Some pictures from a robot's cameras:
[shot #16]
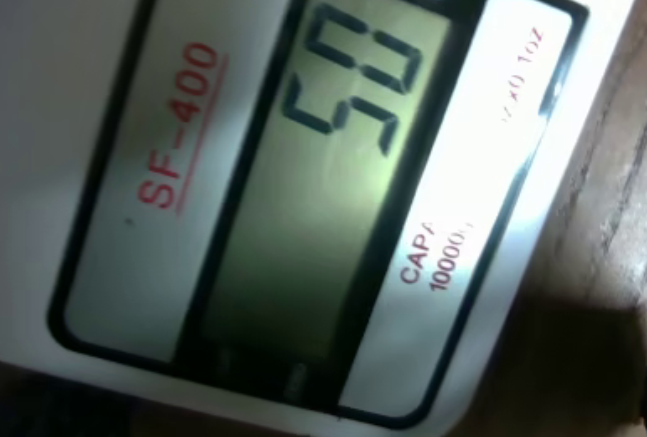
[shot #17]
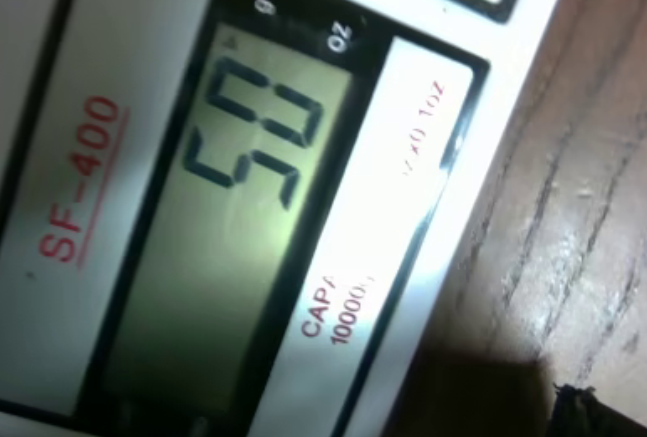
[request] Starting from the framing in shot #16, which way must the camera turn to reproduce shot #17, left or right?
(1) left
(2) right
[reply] (2) right
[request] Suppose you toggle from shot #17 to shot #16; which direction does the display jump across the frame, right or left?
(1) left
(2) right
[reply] (2) right
